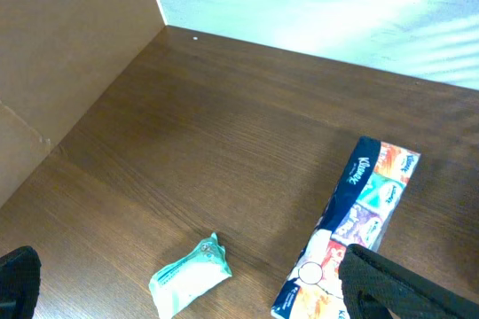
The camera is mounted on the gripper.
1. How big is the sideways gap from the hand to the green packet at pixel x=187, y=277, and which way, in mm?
17 mm to the left
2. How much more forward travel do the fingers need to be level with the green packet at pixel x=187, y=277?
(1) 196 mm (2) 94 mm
(1) 196 mm
